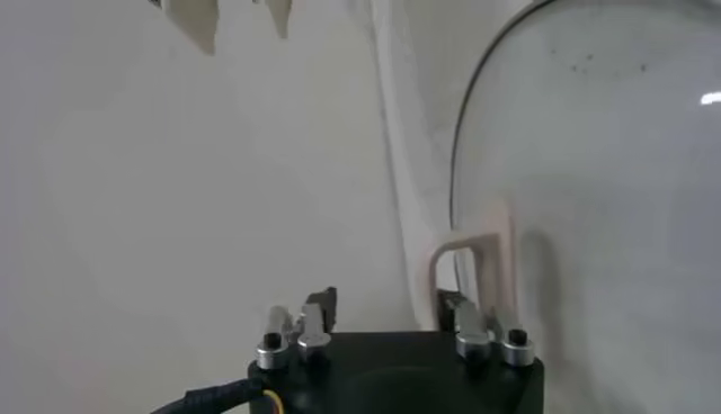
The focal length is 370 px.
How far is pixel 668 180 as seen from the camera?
126 millimetres

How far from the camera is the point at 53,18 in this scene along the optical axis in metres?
0.541

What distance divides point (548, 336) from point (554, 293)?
0.032 m

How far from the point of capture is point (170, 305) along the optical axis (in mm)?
615

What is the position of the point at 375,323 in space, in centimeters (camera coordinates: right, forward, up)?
(2.1, 66.1, -20.1)

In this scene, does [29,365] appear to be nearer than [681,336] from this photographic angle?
No

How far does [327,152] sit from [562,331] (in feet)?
1.557

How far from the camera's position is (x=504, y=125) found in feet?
0.751

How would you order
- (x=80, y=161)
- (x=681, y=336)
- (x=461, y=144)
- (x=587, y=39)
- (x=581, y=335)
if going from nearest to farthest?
(x=681, y=336), (x=587, y=39), (x=581, y=335), (x=461, y=144), (x=80, y=161)

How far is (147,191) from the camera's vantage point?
1.928ft

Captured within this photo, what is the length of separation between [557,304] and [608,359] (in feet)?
0.126

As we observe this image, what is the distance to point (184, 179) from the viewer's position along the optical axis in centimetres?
59.2

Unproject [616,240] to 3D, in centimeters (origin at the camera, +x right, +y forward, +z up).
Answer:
(10.5, 15.3, -1.2)

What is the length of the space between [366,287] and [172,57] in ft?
1.587

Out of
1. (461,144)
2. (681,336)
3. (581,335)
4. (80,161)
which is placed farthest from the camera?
(80,161)

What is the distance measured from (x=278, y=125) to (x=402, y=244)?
289mm

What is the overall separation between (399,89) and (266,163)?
251 mm

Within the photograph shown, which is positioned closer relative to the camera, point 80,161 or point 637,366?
point 637,366

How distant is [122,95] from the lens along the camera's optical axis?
56.4 centimetres

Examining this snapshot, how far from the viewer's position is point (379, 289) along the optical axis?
654 millimetres

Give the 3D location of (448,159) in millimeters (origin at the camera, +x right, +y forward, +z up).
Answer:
(78, 339, 47)

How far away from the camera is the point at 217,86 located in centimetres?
58.0

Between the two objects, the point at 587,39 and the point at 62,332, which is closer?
the point at 587,39
